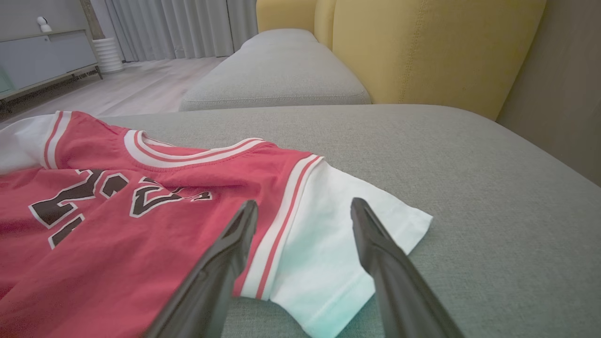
### Is the yellow backrest at (432, 46) nearer the camera than the garment at (117, 234) is?
nope

### What's the camera's distance to the point at (525, 187)?
23.6 centimetres

### How far back from the lens is the point at (155, 16)?
307.0 centimetres

### Find the depth of the point at (44, 308).
13.4 centimetres

### From where this photo was taken, how far away is the point at (276, 317)?
14.6 centimetres

### what is distance of the point at (533, 22) to the camera
47.0 centimetres

### I need to know if the point at (548, 88) is closer than 20 centimetres to the camera.
nope

### What depth does the camera see the point at (152, 130) at?
33.5 centimetres

